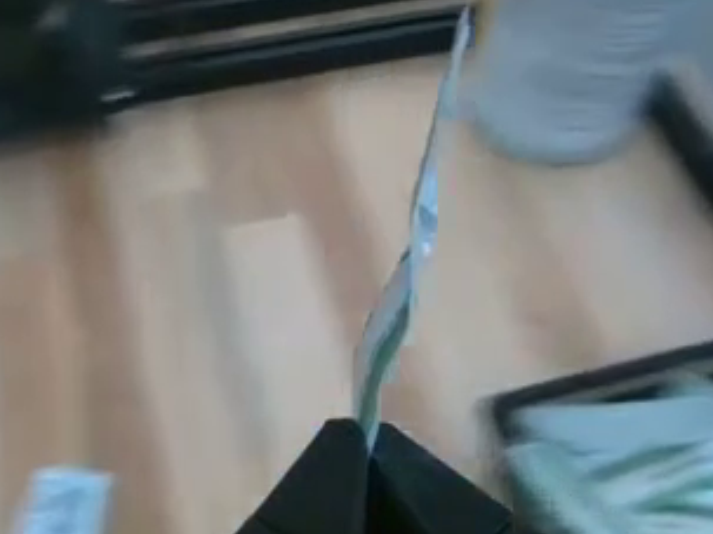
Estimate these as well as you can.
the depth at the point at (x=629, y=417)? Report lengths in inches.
About 12.3in
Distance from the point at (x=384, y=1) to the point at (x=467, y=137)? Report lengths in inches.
About 4.7in
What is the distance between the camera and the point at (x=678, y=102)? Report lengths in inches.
About 18.6in
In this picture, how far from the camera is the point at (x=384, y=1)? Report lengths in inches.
About 20.4in
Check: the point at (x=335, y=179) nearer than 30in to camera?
Yes
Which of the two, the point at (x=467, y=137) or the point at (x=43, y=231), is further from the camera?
The point at (x=467, y=137)
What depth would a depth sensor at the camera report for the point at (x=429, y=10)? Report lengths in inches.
About 20.1in
